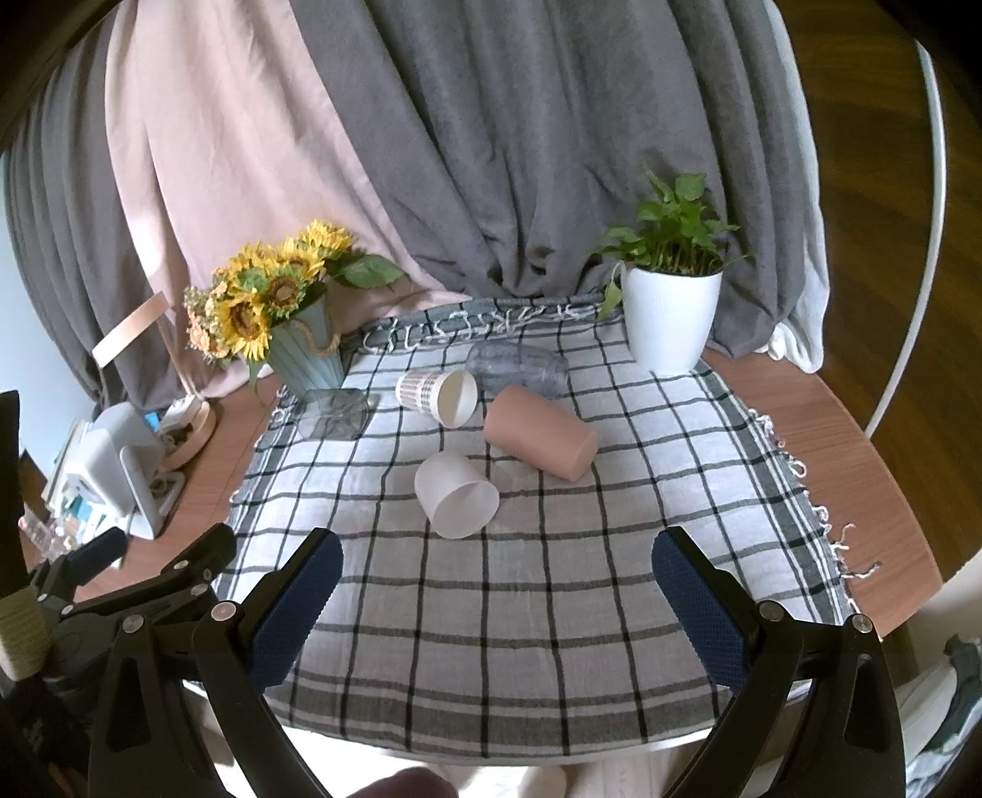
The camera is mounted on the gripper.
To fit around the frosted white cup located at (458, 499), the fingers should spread 83 mm.
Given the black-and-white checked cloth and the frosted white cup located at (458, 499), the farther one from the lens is the frosted white cup.
